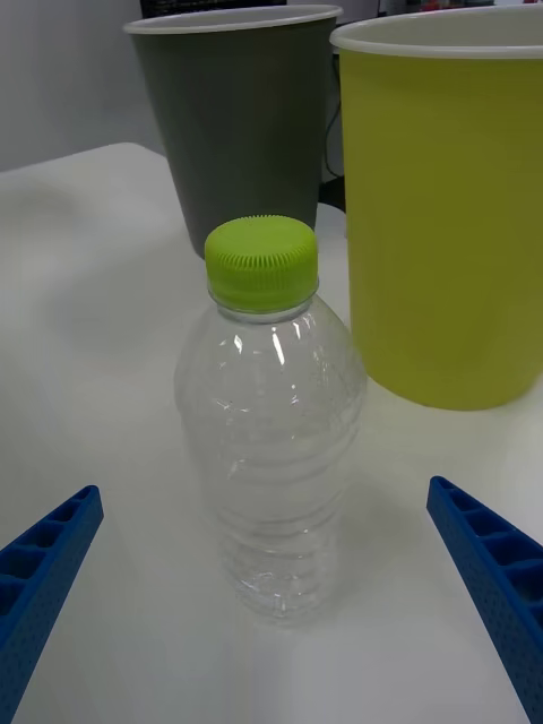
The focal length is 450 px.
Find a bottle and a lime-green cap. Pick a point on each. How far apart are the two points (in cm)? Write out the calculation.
Bottle: at (268, 398), depth ≈ 12.9 cm
Lime-green cap: at (257, 265), depth ≈ 11.2 cm
Gap in the image plane ≈ 3.5 cm
Depth gap = 12.9 - 11.2 = 1.7 cm
Distance = √(gap in the image plane² + depth gap²) = √(3.5² + 1.7²) = 3.9 cm
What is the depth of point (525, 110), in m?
0.187
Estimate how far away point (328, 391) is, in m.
0.135
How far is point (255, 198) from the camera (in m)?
0.458
